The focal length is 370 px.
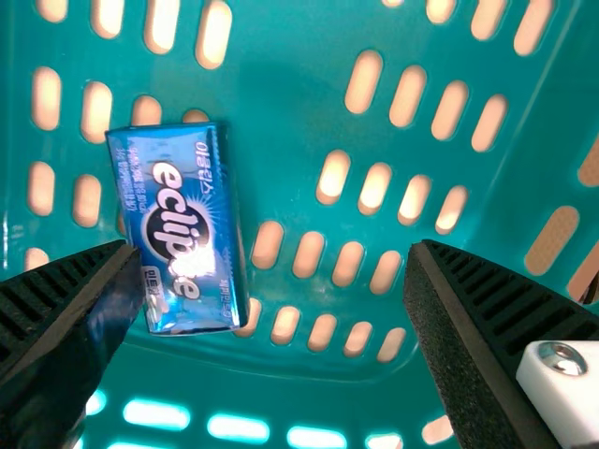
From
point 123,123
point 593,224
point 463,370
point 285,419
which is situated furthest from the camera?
point 285,419

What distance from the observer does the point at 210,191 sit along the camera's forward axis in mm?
117

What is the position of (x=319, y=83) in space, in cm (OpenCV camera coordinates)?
(0.7, -5.0, 13.5)

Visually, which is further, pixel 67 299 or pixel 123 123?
pixel 123 123

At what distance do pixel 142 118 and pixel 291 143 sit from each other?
5.7 centimetres

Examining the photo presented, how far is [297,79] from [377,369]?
14.2 centimetres

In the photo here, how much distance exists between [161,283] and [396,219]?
0.096 m

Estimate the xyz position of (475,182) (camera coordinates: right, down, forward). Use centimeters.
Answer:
(7.4, -1.5, 15.2)

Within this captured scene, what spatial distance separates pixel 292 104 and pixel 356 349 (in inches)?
4.65

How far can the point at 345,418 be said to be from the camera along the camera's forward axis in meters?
0.166

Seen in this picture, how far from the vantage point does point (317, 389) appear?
0.176m

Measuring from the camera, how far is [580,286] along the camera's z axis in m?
0.119

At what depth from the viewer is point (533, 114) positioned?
14.1cm

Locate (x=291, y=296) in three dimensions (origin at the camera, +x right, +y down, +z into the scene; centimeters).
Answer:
(-0.4, 3.5, 16.5)

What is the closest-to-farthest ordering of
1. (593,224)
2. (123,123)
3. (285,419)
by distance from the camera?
(593,224)
(123,123)
(285,419)

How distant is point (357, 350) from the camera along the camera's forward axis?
0.178 m

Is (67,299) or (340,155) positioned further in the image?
(340,155)

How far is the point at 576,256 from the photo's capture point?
0.116 m

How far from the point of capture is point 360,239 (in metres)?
0.157

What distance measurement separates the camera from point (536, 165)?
0.447 ft

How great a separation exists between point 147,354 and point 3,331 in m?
0.099

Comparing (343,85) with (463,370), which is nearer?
(463,370)

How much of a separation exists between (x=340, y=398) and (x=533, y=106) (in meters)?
0.153
